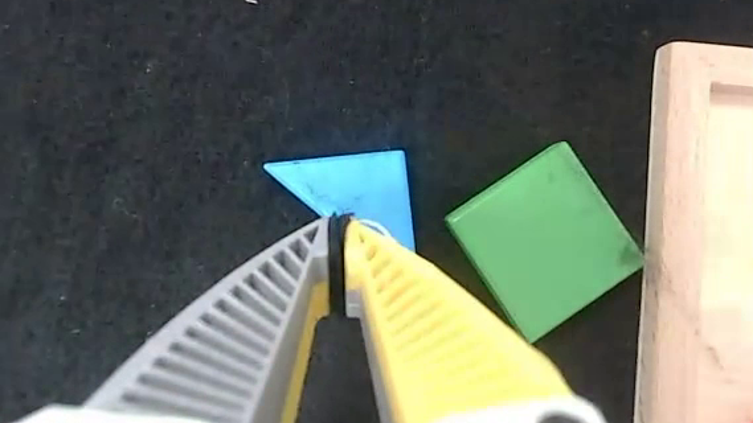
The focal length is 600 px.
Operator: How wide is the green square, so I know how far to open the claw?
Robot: About 3.4 cm
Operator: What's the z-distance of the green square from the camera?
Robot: About 14.3 cm
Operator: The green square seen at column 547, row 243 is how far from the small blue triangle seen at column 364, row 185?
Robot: About 4.5 cm
